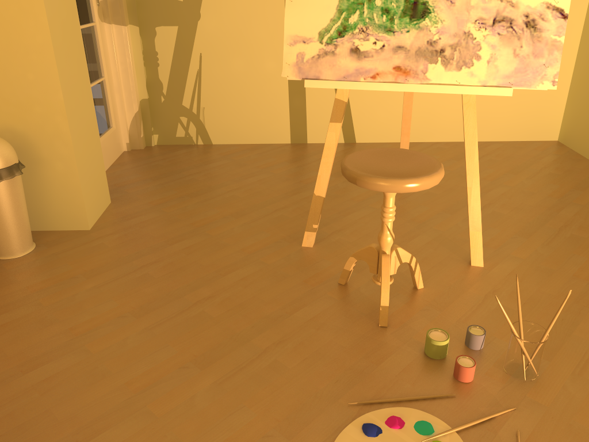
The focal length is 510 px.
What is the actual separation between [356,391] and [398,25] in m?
1.36

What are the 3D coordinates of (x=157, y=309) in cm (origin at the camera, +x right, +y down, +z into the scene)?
(-51, 33, 191)

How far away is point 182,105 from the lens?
3.65 metres

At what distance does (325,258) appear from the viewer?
2.25 metres

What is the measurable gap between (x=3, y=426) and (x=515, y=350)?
1488mm

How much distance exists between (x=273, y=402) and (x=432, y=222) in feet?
4.64

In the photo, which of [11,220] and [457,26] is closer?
[457,26]

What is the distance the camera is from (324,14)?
6.65 feet

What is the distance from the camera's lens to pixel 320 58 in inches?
81.3

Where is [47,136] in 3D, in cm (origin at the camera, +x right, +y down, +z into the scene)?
(-112, -38, 231)

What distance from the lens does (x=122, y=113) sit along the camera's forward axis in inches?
139

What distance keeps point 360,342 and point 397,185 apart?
0.55m

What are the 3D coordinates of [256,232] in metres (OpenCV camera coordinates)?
(-0.19, 0.05, 2.48)

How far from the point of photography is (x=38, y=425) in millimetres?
1421

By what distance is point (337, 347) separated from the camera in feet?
5.62

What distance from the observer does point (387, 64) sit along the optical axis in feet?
6.58

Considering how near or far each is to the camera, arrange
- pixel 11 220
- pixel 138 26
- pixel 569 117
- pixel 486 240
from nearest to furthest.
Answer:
pixel 11 220, pixel 486 240, pixel 138 26, pixel 569 117

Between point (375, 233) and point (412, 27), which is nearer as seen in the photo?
point (412, 27)

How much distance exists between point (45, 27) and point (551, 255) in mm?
2376

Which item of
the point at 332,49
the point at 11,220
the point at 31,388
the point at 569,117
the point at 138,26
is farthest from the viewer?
the point at 569,117

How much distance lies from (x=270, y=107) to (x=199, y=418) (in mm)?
2620

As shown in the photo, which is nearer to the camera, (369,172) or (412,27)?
(369,172)

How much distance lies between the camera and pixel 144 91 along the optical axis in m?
3.58
